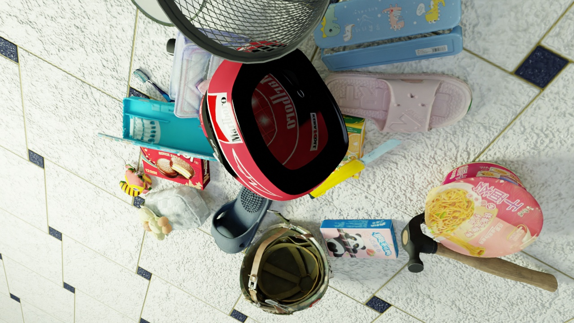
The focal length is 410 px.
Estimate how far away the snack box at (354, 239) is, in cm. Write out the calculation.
Opposite edges: (323, 238), (396, 238)
Actual size ≈ 15.7 cm
Size in pixels = 396 − 323 = 73 px
Distance = focal length × actual size / size in pixels = 410 × 15.7 / 73 = 88.2 cm
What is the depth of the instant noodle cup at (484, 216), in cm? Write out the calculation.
Opposite edges: (424, 211), (542, 211)
Actual size ≈ 20.4 cm
Size in pixels = 542 − 424 = 118 px
Distance = focal length × actual size / size in pixels = 410 × 20.4 / 118 = 70.9 cm
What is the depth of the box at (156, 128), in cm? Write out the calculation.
Opposite edges: (98, 135), (215, 159)
Actual size ≈ 23.2 cm
Size in pixels = √((215 − 98)² + (159 − 135)²) = 119 px
Distance = focal length × actual size / size in pixels = 410 × 23.2 / 119 = 79.9 cm
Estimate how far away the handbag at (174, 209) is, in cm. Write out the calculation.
Opposite edges: (140, 221), (203, 199)
Actual size ≈ 16.0 cm
Size in pixels = √((203 − 140)² + (221 − 199)²) = 67 px
Distance = focal length × actual size / size in pixels = 410 × 16.0 / 67 = 97.9 cm
